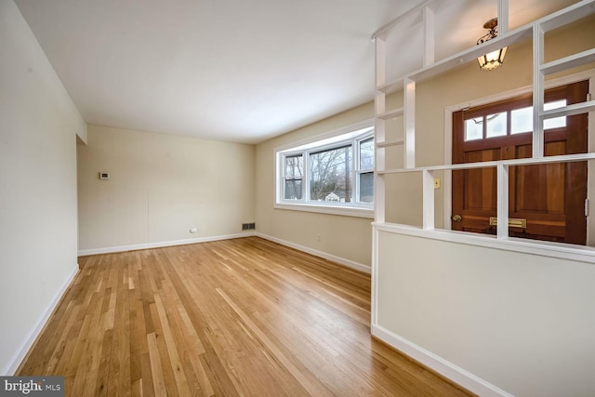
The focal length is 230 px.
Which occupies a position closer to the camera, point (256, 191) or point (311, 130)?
point (311, 130)

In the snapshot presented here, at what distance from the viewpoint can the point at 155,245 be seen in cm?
509

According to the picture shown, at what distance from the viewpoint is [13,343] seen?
63.4 inches

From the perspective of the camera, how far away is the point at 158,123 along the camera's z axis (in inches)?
175

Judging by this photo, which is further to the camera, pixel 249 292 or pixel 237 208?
pixel 237 208

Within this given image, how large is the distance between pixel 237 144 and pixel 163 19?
14.4 feet

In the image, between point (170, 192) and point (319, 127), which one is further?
point (170, 192)

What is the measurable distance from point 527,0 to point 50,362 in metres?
4.26

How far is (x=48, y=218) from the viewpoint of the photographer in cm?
237

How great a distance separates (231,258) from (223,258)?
5.3 inches

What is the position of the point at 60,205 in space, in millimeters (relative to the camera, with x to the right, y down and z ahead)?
(-2819, 78, 2785)

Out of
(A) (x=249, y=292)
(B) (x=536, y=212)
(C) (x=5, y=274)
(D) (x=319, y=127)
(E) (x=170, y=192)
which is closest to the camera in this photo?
(C) (x=5, y=274)

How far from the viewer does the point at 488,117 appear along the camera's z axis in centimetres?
232

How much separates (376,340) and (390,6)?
2.62 meters

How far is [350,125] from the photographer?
12.3 ft

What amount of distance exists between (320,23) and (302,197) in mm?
3493

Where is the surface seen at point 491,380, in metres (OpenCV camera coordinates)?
(1.13, 1.06, 1.37)

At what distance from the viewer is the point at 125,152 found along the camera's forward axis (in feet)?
15.6

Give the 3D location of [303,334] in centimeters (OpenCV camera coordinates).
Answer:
(5, 117, 201)

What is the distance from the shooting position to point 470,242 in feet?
4.77

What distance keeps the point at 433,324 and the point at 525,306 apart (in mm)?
552

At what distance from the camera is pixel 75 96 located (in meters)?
3.20

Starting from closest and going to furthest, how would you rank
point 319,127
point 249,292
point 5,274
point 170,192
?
point 5,274
point 249,292
point 319,127
point 170,192
